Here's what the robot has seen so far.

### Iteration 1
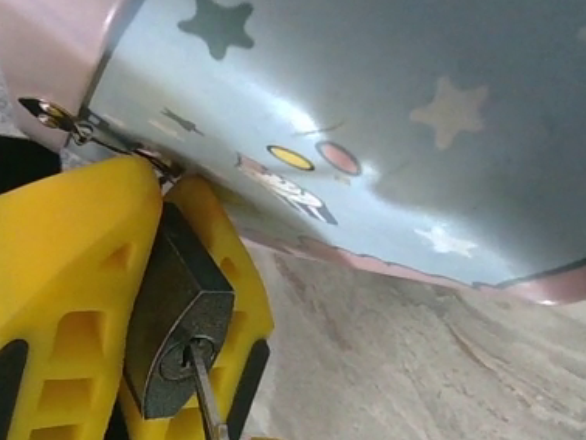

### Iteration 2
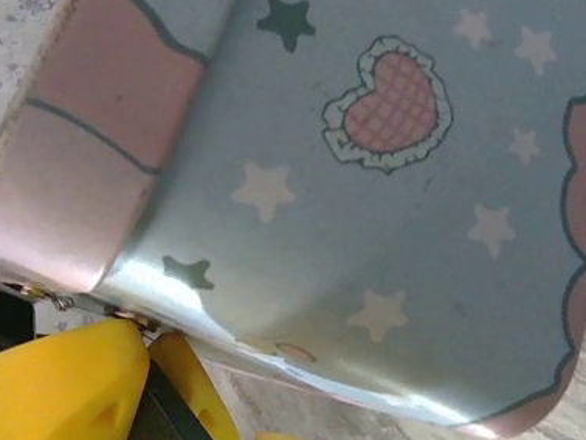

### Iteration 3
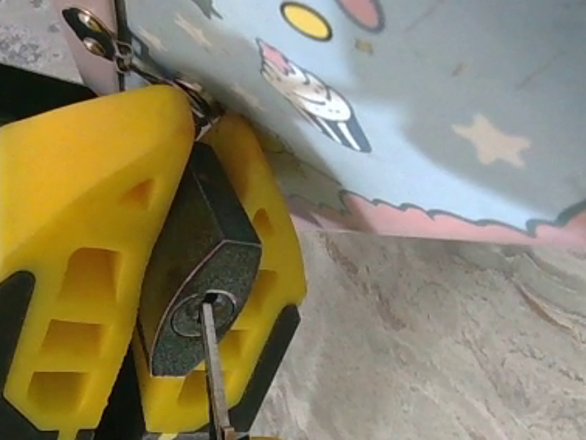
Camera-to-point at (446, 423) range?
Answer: 23.6 centimetres
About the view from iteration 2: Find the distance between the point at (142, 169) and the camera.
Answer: 7.5 centimetres
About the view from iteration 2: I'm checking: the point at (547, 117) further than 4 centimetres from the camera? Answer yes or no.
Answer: yes
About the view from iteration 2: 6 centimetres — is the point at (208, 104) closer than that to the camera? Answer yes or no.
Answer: no
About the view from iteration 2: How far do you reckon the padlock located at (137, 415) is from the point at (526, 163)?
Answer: 8.3 centimetres
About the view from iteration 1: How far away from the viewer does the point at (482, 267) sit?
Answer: 8.0 centimetres
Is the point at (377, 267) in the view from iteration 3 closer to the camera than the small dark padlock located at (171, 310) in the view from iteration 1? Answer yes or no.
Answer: no
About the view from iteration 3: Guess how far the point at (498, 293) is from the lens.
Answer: 21.1 centimetres
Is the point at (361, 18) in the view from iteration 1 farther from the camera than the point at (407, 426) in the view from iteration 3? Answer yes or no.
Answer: no
